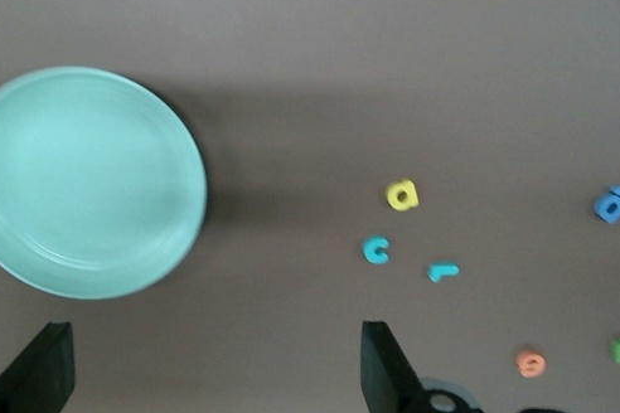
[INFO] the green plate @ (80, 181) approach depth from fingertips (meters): 0.254
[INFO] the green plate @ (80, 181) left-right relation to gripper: left
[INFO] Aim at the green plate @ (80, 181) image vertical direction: up
